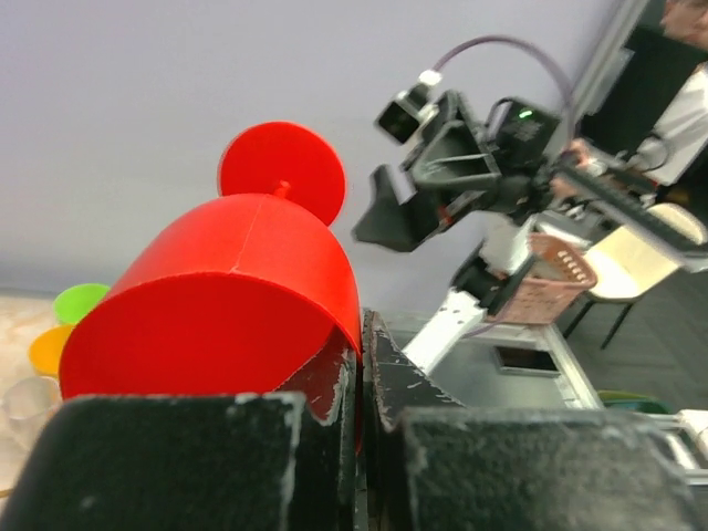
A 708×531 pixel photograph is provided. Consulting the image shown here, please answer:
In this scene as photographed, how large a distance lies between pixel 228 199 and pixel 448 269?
2.876 feet

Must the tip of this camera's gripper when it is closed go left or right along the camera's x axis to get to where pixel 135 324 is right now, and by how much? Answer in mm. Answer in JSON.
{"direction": "left", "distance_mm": 73}

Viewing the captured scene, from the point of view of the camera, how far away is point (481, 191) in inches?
15.28

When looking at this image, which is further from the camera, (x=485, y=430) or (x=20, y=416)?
(x=20, y=416)

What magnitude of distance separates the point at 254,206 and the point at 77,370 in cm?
6.6

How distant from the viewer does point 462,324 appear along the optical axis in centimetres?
69.0

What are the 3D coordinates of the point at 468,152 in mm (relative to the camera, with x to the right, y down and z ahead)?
(97, -101, 384)

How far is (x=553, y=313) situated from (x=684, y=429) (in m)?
0.36

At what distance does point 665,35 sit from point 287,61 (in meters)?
0.64

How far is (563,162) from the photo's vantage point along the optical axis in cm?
94.0

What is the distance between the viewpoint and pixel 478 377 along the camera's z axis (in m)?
0.93

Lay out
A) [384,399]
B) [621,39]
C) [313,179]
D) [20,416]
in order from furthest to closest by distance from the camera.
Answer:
[621,39] > [20,416] > [313,179] > [384,399]

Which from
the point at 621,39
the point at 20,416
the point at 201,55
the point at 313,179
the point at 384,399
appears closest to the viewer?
the point at 384,399

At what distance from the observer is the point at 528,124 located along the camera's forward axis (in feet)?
1.39

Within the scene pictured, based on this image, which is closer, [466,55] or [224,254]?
[224,254]

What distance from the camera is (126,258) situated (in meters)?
0.85

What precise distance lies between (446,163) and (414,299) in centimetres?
69.4

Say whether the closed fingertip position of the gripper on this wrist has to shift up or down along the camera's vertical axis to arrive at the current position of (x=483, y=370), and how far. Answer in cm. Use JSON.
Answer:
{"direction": "down", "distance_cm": 21.1}

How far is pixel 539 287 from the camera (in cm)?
101.0

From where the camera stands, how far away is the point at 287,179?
24.7 centimetres

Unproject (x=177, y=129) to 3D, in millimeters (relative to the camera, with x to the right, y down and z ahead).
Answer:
(-296, -221, 698)

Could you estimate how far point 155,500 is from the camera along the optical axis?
1.17 inches

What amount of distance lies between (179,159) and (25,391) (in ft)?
1.36

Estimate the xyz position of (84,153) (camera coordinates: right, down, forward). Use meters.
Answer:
(-0.455, -0.187, 0.708)

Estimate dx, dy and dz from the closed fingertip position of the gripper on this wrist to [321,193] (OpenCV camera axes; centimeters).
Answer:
(-2.3, -6.2, 10.4)

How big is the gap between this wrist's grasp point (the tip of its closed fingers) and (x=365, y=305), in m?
0.87
